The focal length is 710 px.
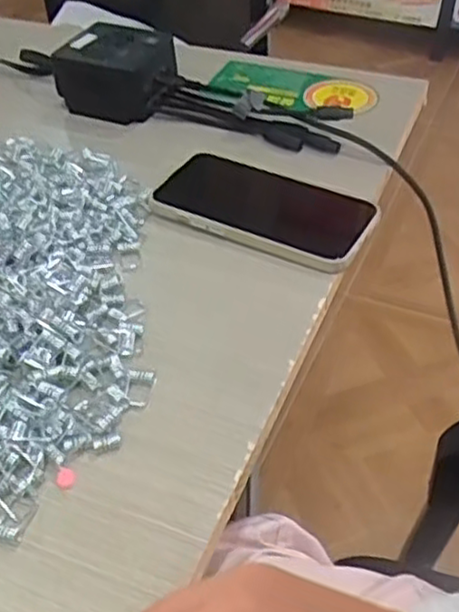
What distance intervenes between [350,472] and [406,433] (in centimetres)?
12.8

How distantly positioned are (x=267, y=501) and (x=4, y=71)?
2.498 ft

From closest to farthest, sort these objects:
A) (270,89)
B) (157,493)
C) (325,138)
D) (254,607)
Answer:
(254,607), (157,493), (325,138), (270,89)

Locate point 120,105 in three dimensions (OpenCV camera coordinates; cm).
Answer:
(-8.7, -16.1, 57.7)

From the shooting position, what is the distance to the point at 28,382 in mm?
363

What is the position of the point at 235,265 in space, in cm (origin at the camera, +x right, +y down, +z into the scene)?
(0.4, -2.5, 44.9)

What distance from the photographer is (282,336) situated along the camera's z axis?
40.1 cm

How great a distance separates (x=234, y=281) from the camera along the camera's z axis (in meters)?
0.438

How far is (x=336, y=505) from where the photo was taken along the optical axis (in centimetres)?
113.7

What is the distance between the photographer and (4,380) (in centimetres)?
37.1

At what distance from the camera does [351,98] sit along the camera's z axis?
601 mm

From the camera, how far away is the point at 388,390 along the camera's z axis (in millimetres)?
1288

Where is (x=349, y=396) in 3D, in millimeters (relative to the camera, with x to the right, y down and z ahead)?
(220, 168, 1289)

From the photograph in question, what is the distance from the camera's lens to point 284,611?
0.222 meters

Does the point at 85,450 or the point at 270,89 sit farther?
the point at 270,89

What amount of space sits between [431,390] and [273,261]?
2.995ft

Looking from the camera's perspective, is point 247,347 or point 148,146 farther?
point 148,146

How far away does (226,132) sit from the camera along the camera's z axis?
56.7 centimetres

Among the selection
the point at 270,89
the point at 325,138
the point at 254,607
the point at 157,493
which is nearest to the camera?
the point at 254,607

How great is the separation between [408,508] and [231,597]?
38.50 inches

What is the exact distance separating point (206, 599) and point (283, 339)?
191mm

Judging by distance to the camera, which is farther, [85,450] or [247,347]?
[247,347]
